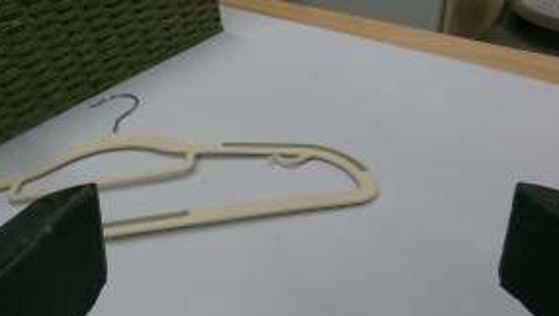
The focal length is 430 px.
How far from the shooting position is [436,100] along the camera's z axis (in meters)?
0.386

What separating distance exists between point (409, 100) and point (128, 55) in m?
0.300

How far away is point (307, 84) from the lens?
430 millimetres

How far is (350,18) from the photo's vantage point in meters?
0.599

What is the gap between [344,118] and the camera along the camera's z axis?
0.378 m

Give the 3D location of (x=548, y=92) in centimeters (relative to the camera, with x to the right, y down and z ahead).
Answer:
(23.4, -5.7, 37.9)

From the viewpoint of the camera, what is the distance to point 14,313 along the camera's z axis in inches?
2.38

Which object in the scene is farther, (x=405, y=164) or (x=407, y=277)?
(x=405, y=164)

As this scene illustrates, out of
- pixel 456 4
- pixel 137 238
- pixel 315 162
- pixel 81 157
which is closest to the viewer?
pixel 137 238

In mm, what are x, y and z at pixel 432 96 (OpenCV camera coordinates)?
(139, -56, 392)

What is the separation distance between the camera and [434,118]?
366 mm

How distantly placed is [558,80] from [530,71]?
2.7cm

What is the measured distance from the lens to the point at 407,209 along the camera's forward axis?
0.288 meters

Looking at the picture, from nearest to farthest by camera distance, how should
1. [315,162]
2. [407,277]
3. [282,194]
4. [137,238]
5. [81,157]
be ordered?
[407,277] → [137,238] → [282,194] → [315,162] → [81,157]

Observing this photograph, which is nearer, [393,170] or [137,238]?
[137,238]

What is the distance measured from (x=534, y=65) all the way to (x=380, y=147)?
0.701ft

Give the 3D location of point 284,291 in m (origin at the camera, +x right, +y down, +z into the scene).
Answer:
(0.003, 0.078, 0.247)

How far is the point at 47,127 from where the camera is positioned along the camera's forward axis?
0.415 meters

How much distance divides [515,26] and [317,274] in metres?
1.933

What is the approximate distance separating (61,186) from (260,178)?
16.5 centimetres

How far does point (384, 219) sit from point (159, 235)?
15.3cm

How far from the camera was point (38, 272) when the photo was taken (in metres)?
0.066

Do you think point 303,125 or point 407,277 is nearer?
point 407,277
